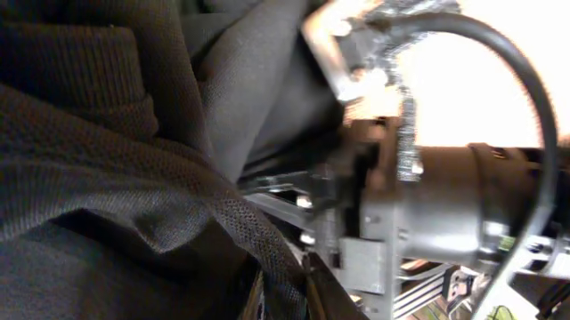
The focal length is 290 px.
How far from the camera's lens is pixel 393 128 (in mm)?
136

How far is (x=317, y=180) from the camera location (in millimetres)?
129

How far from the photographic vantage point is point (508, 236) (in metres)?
0.12

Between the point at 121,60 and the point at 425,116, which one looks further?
the point at 425,116

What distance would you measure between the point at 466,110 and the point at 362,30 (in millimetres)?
208

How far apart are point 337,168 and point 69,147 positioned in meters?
0.09

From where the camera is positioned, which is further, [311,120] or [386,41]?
[311,120]

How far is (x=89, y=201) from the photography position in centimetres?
7.7

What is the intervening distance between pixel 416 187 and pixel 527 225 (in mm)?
44

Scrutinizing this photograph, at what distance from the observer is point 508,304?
345 millimetres

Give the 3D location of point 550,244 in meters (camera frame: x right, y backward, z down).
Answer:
(0.105, -0.114, 0.033)

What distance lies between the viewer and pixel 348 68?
0.12m

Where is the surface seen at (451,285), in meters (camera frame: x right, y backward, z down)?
(0.219, -0.379, 0.165)

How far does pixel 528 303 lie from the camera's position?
32.7cm

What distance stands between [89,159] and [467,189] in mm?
136

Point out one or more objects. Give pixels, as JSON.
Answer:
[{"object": "black mesh fabric", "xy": [106, 178]}]

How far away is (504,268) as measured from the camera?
0.397 ft

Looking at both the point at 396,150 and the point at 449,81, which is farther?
the point at 449,81
